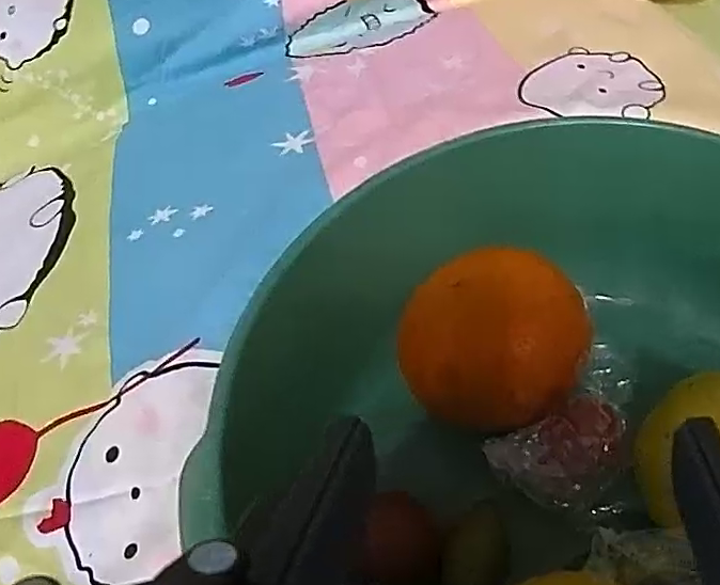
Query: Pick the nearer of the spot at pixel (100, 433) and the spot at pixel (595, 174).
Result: The spot at pixel (595, 174).
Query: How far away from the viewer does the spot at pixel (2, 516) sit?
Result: 9.5 in.
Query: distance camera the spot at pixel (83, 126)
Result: 16.5 in.
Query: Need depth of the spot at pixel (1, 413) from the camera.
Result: 10.7 in.
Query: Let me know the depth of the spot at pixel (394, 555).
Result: 7.3 in.
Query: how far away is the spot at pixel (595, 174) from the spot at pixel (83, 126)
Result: 13.9 in.
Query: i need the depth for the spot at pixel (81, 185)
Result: 14.3 in.
